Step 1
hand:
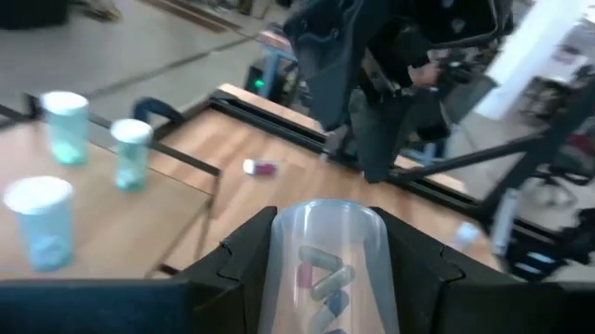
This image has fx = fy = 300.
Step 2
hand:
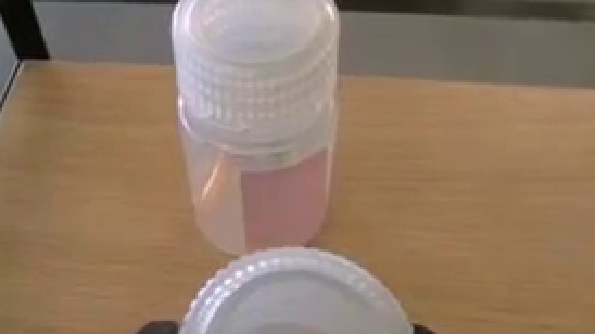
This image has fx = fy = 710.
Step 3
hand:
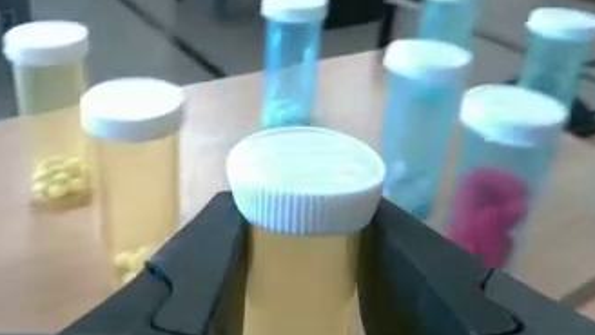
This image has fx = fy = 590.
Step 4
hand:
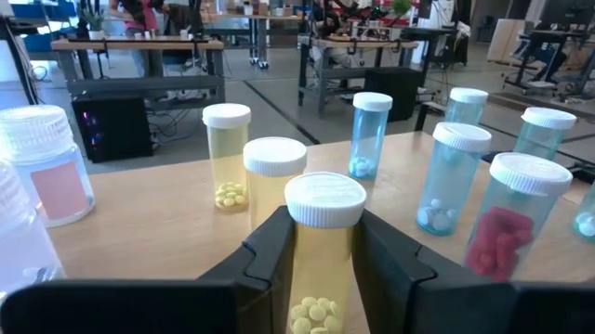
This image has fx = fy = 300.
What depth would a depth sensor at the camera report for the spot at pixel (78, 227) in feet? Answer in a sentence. The distance from the camera to the spot at pixel (78, 227) comes out to 0.6 ft.
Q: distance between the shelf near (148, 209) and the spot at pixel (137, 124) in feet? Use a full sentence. The shelf near (148, 209) and the spot at pixel (137, 124) are 8.7 ft apart.
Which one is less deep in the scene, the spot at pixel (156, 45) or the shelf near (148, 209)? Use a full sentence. Between the spot at pixel (156, 45) and the shelf near (148, 209), the lens is nearest to the shelf near (148, 209).
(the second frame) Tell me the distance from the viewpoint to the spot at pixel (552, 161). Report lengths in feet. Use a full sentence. The spot at pixel (552, 161) lies at roughly 0.6 ft from the camera.
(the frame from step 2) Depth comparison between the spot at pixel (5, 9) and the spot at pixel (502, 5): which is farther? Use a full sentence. Between the spot at pixel (5, 9) and the spot at pixel (502, 5), the one lying at greater depth is the spot at pixel (502, 5).
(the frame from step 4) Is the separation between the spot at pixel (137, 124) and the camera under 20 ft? Yes.
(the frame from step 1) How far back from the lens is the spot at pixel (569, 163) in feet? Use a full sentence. Measured from the camera, the spot at pixel (569, 163) is 10.3 ft away.
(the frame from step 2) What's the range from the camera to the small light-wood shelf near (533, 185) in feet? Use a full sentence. From the lens, the small light-wood shelf near (533, 185) is about 0.6 ft away.
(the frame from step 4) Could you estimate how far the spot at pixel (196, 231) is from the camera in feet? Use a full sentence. The picture puts the spot at pixel (196, 231) at a depth of 0.6 ft.
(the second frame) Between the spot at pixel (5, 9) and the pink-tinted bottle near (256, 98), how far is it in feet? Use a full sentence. Taking depth into account, the pink-tinted bottle near (256, 98) and the spot at pixel (5, 9) are 0.3 ft apart.
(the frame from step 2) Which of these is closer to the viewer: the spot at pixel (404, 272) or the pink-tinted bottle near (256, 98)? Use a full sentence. Between the spot at pixel (404, 272) and the pink-tinted bottle near (256, 98), the lens is nearest to the pink-tinted bottle near (256, 98).
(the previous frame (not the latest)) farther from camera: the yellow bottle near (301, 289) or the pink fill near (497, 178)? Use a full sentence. Depth comparison of the yellow bottle near (301, 289) and the pink fill near (497, 178): the farther is the pink fill.
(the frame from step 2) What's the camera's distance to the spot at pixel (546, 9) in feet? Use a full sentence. The distance from the camera to the spot at pixel (546, 9) is 6.0 ft.
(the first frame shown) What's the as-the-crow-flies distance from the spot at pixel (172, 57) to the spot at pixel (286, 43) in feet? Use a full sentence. The real-world distance between the spot at pixel (172, 57) and the spot at pixel (286, 43) is approximately 6.2 ft.
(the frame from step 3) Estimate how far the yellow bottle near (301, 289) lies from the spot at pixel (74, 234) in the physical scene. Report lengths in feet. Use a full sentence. The Euclidean distance from the spot at pixel (74, 234) to the yellow bottle near (301, 289) measures 0.4 ft.
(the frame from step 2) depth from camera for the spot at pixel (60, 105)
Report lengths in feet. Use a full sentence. The camera sees the spot at pixel (60, 105) at a depth of 0.7 ft.
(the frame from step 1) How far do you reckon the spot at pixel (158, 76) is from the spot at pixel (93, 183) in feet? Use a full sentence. The distance from the spot at pixel (158, 76) to the spot at pixel (93, 183) is 8.8 ft.
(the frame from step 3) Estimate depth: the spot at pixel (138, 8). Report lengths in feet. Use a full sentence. From where the picture was taken, the spot at pixel (138, 8) is about 11.8 ft away.
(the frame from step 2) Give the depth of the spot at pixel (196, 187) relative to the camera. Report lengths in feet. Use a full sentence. From where the picture was taken, the spot at pixel (196, 187) is about 0.5 ft away.
